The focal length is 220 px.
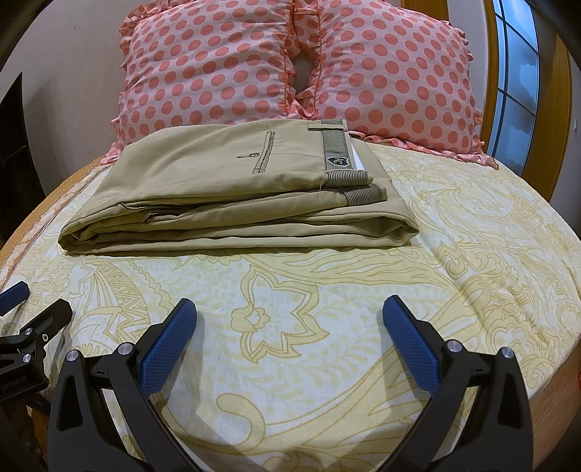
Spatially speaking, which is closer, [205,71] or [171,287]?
[171,287]

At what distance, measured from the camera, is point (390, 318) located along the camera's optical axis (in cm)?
9.9

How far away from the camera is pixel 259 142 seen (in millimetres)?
262

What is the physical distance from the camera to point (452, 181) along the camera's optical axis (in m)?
0.253

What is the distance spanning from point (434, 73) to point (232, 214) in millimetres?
475

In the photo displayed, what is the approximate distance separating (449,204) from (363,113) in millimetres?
253

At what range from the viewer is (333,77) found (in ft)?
1.174

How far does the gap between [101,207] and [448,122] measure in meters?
0.551

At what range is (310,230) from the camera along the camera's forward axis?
0.159 meters

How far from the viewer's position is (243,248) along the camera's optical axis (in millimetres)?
154

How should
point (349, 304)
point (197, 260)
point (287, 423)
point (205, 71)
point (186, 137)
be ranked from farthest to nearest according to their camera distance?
1. point (205, 71)
2. point (186, 137)
3. point (197, 260)
4. point (349, 304)
5. point (287, 423)

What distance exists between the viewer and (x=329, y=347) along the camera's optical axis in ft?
0.327

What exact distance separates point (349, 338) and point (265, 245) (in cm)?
8.1

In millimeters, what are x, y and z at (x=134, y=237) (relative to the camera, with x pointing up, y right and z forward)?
(-1, -129, 153)

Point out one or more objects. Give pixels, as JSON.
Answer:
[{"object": "window", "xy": [516, 73]}]

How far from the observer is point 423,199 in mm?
205

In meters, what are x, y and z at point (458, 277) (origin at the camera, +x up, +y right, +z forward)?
(-0.028, 0.115, 0.120)

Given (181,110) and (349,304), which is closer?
(349,304)
